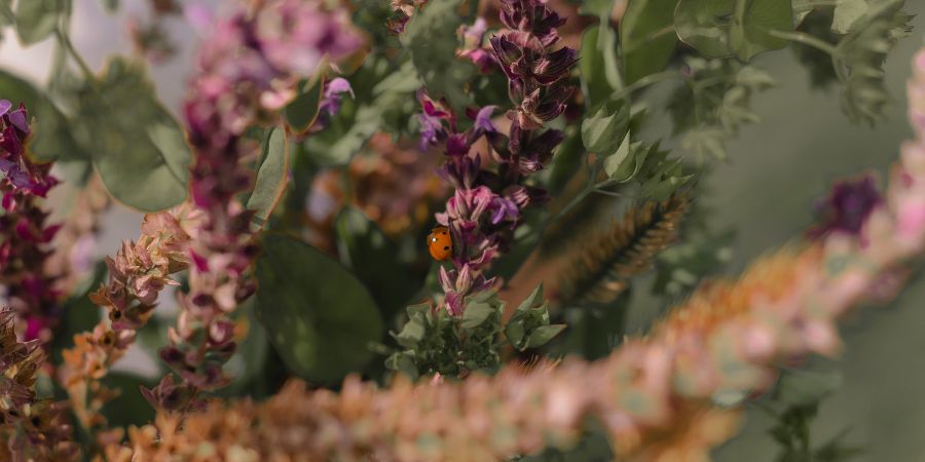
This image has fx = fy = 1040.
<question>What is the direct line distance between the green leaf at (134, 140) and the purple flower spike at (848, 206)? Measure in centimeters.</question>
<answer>roughly 16.7 centimeters</answer>
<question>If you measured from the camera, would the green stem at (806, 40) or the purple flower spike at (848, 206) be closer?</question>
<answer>the green stem</answer>
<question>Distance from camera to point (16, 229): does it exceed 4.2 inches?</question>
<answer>yep</answer>
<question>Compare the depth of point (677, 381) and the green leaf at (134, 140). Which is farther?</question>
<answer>the green leaf at (134, 140)</answer>
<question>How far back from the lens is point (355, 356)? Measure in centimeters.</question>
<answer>roughly 25.7 centimeters</answer>
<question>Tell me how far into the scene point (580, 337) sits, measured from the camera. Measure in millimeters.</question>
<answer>roughly 267 millimeters</answer>
